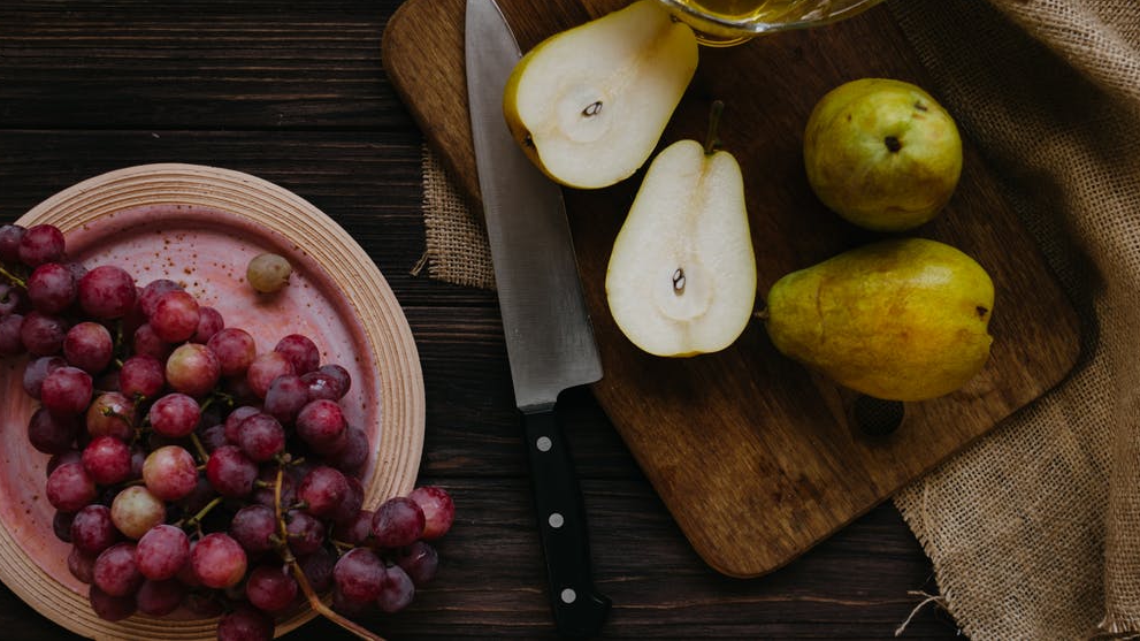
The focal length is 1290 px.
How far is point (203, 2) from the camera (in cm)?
66.8
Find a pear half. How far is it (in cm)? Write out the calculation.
Position in the image: (683, 257)
Opposite edges: (673, 353), (697, 144)
Size in the image = √((697 − 673)² + (353 − 144)²) = 210 px
Actual size ≈ 10.0 cm
Depth = focal length × actual size ÷ size in the image = 1290 × 10.0 ÷ 210 = 61.4 cm
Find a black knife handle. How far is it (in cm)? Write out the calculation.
Position in the image: (563, 529)
Opposite edges: (541, 411), (584, 634)
Size in the image = √((584 − 541)² + (634 − 411)²) = 227 px
Actual size ≈ 11.4 cm
Depth = focal length × actual size ÷ size in the image = 1290 × 11.4 ÷ 227 = 64.8 cm
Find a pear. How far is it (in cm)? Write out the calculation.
Position in the image: (888, 318)
Opposite edges: (770, 318), (987, 320)
Size in the image = √((987 − 770)² + (320 − 318)²) = 217 px
Actual size ≈ 9.9 cm
Depth = focal length × actual size ÷ size in the image = 1290 × 9.9 ÷ 217 = 58.9 cm
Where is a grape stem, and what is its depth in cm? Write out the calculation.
Position in the image: (304, 579)
Opposite edges: (275, 471), (364, 640)
Size in the image = √((364 − 275)² + (640 − 471)²) = 191 px
Actual size ≈ 8.6 cm
Depth = focal length × actual size ÷ size in the image = 1290 × 8.6 ÷ 191 = 58.1 cm
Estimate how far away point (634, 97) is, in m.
0.61
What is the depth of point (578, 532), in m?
0.65
